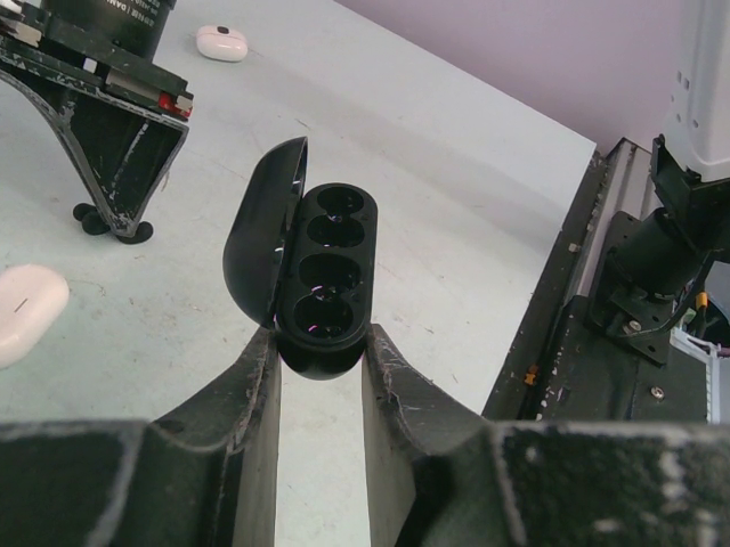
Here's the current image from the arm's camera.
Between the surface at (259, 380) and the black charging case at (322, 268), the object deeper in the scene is the black charging case at (322, 268).
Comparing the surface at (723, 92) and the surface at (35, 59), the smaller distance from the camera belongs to the surface at (35, 59).
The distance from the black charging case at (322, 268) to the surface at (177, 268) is 0.221 m.
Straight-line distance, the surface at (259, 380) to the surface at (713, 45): 0.344 m.
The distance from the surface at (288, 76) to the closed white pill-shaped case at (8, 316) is 0.395 m.
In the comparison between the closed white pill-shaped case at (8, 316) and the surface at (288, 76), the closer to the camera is the closed white pill-shaped case at (8, 316).
